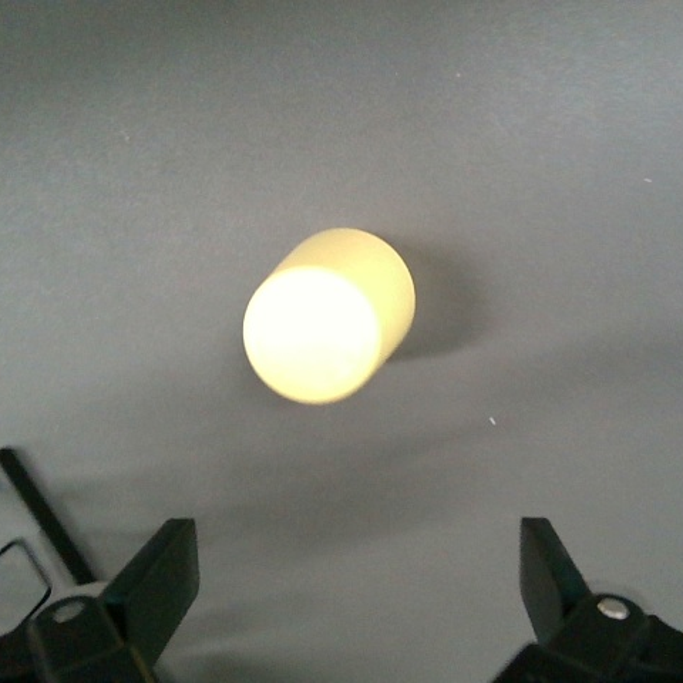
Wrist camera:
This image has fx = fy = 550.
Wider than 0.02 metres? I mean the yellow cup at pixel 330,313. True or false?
True.
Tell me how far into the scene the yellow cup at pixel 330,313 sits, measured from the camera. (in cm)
Roughly 21 centimetres from the viewpoint.
